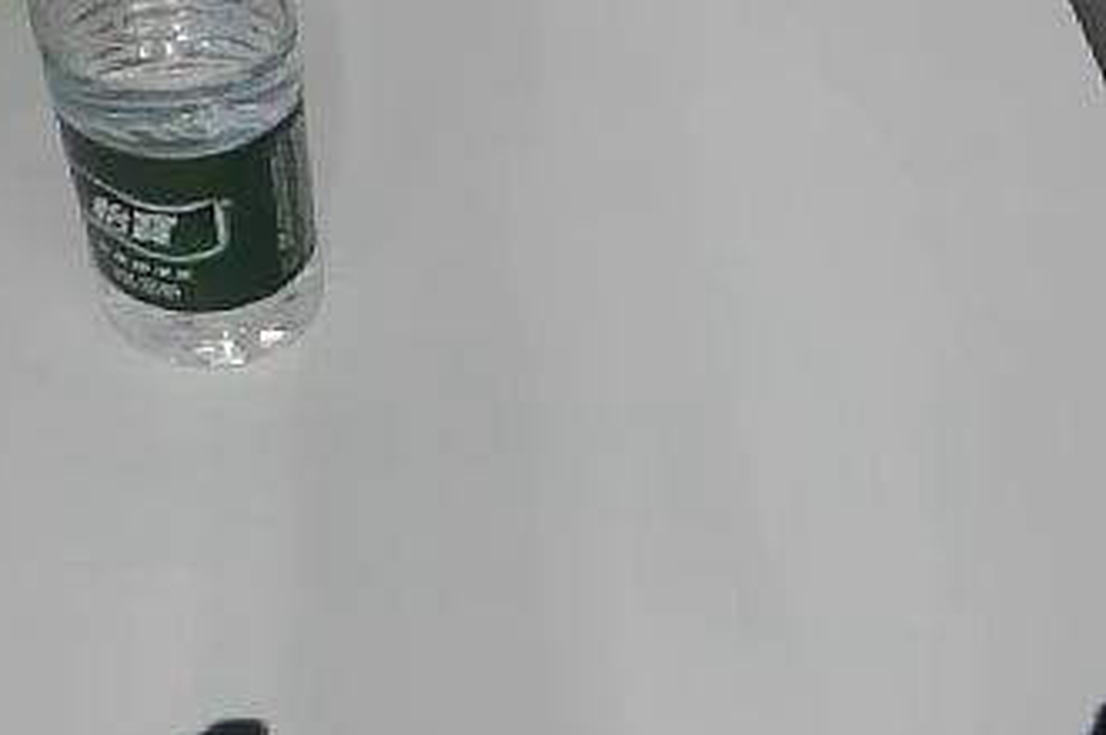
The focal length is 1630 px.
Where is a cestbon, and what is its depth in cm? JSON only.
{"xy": [178, 111], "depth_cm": 39.0}
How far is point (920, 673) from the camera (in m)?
0.409
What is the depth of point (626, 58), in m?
0.542
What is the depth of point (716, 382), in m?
0.461
